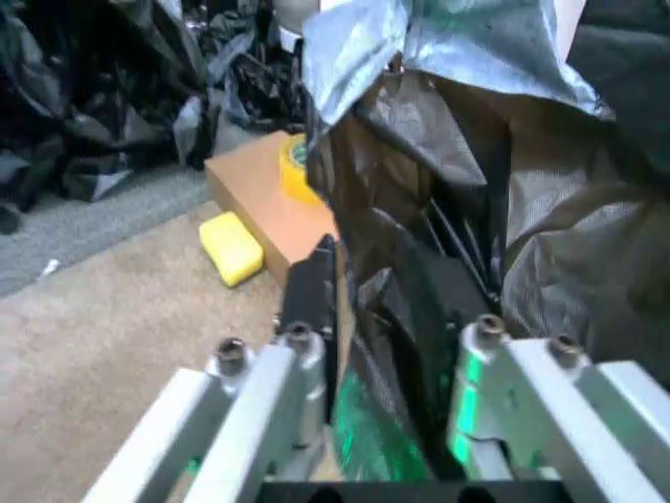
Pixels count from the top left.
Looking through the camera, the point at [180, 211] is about 65.1 centimeters away.
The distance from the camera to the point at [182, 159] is 70.1 centimeters.
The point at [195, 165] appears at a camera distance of 72.4 centimeters.
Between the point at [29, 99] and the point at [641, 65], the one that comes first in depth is the point at [641, 65].
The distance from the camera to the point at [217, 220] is 59.5 centimeters.
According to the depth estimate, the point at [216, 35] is 97.8 centimeters from the camera.
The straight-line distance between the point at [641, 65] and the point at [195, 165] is 71.2 centimeters.
